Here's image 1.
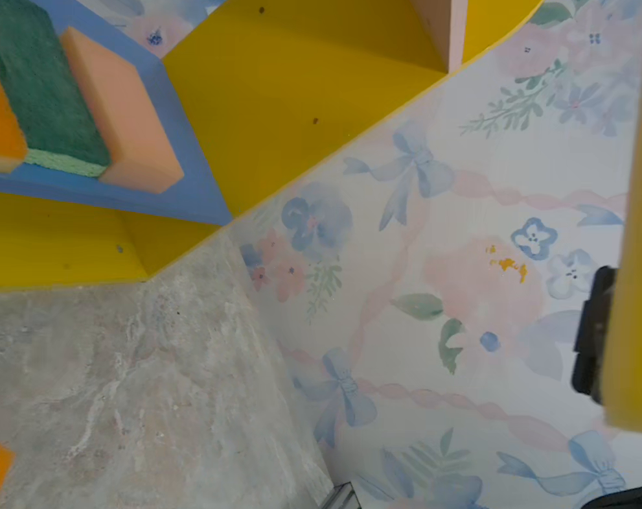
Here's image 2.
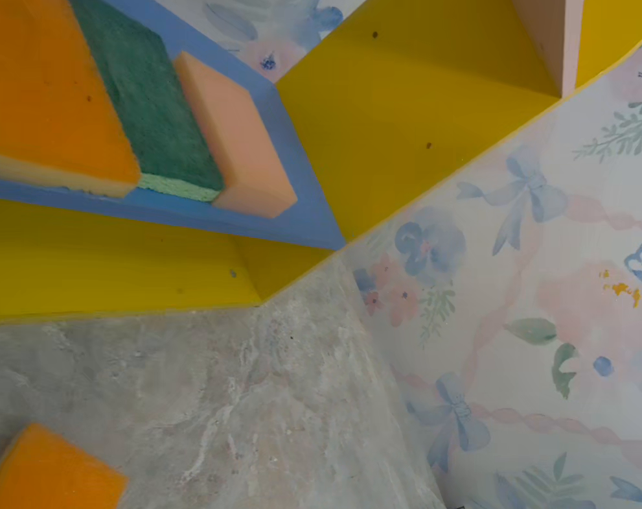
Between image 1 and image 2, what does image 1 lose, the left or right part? left
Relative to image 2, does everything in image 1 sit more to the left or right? left
